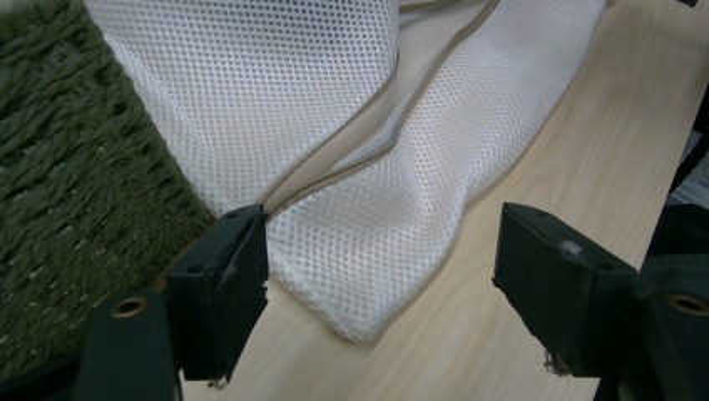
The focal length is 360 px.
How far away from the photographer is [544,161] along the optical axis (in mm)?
226

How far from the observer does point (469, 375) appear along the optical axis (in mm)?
159

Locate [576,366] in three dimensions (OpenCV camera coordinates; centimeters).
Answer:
(4.3, 3.2, 7.0)

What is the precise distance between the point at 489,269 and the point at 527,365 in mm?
46

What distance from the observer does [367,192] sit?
18.1 cm

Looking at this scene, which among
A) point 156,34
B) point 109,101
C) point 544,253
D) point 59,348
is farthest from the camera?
point 156,34

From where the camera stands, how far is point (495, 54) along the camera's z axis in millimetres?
260

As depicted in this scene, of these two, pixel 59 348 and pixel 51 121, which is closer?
pixel 51 121

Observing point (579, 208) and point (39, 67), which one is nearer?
point (39, 67)

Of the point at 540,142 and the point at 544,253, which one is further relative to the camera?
the point at 540,142

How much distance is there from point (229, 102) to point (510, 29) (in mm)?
217

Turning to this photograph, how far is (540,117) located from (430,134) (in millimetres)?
79

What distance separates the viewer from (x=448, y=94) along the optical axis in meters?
0.236

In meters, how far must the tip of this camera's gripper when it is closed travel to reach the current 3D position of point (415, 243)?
0.069

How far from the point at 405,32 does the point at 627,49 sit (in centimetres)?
18.7

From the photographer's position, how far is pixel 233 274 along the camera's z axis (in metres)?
0.075

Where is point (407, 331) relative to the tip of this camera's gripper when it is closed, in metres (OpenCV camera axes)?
(0.014, 0.052, 0.052)

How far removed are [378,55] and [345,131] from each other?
0.062 m

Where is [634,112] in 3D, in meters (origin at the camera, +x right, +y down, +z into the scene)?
(0.198, -0.063, 0.255)

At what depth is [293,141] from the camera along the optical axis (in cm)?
19.4

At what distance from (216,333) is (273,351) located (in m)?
0.097

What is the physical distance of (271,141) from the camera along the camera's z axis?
0.646ft

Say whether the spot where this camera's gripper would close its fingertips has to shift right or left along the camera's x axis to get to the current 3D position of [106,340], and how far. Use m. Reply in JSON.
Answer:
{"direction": "left", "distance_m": 0.049}

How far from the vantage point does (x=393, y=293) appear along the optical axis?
0.538ft

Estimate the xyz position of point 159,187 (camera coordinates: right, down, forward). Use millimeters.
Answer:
(-75, -5, 139)

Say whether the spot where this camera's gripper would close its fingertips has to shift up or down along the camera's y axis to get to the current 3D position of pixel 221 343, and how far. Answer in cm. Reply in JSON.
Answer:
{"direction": "down", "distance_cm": 2.0}

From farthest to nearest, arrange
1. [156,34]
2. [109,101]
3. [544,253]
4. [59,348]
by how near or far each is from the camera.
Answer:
[156,34] → [59,348] → [109,101] → [544,253]
